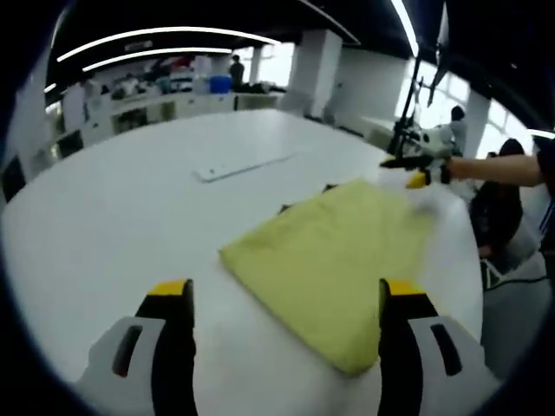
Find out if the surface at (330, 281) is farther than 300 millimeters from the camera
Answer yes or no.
No
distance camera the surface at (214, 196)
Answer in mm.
Looks like 284 millimeters.
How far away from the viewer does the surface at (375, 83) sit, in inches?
Approximately 132.7 inches.
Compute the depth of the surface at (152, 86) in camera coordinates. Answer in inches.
The depth is 131.9 inches.
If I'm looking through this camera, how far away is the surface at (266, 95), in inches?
93.2 inches or so.
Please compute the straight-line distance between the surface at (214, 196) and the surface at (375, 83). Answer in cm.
Roughly 483.1 centimeters.
